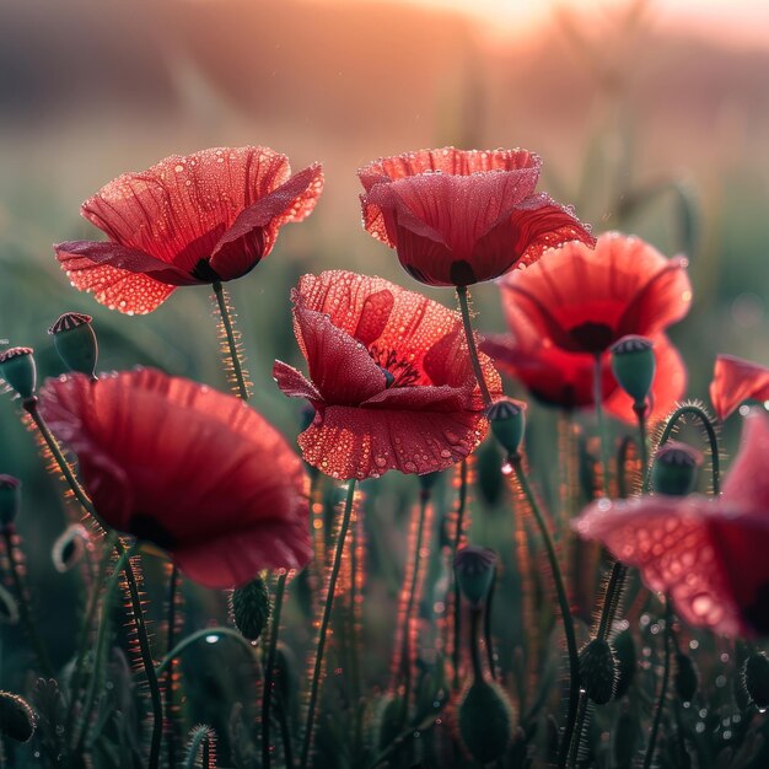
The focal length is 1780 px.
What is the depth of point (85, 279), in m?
0.519
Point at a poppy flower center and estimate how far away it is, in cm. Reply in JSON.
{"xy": [394, 367], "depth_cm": 53.4}
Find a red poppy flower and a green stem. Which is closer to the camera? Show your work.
Red poppy flower: pixel (184, 472), depth: about 41.9 cm
Green stem: pixel (324, 625), depth: about 50.0 cm
Compare the depths: 41.9 < 50.0
Closer to the camera: red poppy flower
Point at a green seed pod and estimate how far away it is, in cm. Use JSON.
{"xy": [484, 721], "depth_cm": 51.2}
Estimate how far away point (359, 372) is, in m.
0.478
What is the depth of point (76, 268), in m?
0.514
